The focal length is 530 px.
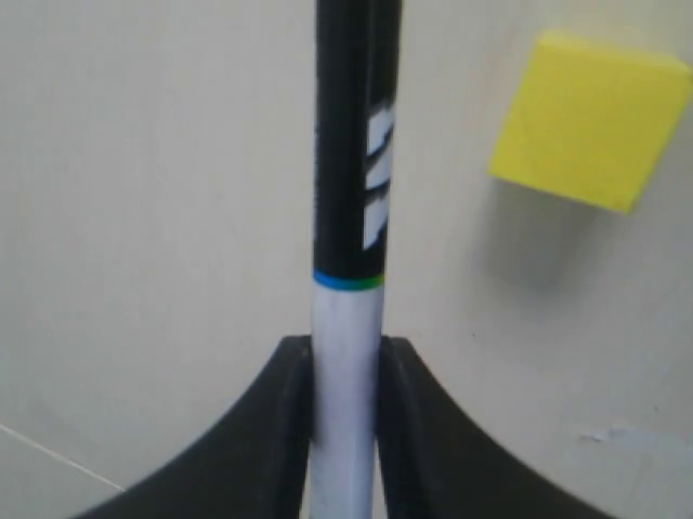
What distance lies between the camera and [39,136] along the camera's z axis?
43.8 centimetres

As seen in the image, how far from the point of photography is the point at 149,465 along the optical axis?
557 mm

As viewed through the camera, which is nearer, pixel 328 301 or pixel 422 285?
pixel 328 301

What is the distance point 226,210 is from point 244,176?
1.28 inches

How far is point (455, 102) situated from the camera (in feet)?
0.959

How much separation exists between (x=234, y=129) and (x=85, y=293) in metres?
0.243

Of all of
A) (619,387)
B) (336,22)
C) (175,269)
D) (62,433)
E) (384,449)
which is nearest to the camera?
(336,22)

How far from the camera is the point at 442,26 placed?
28.0cm

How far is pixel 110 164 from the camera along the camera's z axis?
416 mm

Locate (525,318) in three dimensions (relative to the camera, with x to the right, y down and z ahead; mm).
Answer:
(110, 50, 324)

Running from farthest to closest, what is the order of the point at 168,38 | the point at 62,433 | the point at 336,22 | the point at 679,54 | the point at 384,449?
the point at 62,433, the point at 168,38, the point at 679,54, the point at 384,449, the point at 336,22

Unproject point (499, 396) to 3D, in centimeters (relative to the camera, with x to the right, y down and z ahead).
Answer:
(10.3, 10.6, 35.4)

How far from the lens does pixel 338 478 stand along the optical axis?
10.9cm

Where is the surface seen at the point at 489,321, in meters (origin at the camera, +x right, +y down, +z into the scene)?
(0.091, 0.054, 0.335)

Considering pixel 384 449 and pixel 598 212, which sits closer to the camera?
pixel 384 449

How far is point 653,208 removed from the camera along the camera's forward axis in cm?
27.3

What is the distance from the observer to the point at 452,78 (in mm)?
288

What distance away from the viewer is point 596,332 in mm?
310

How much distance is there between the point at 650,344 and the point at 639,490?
110mm

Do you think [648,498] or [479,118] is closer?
[479,118]

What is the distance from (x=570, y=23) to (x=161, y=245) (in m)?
0.325

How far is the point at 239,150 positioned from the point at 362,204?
0.288 m

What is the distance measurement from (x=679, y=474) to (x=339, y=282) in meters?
0.336
